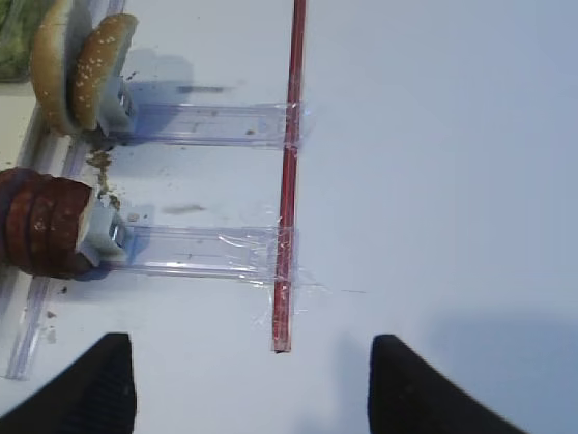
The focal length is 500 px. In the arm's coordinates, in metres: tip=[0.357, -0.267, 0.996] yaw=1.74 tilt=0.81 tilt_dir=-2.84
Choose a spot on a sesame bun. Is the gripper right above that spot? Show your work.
Sesame bun: at (61, 33)
Spot straight below the gripper: (292, 425)
Offset right in the image: about -0.130 m
Offset up in the image: about 0.217 m
Image right, in the arm's axes = (cos(yaw), sin(yaw)) = (cos(1.74), sin(1.74)) = (-0.168, 0.986)
Image up, in the arm's axes = (-sin(yaw), cos(yaw)) = (-0.986, -0.168)
Move = offset right * image right + offset up * image up = -0.130 * (-0.168, 0.986) + 0.217 * (-0.986, -0.168) = (-0.192, -0.165) m
New position = tip + move = (0.357, -0.267) + (-0.192, -0.165) = (0.165, -0.432) m
Distance to move = sqrt((-0.192)^2 + (-0.165)^2) = 0.253 m
Lined up (within 0.02 m)? 0.253 >= 0.02, so no
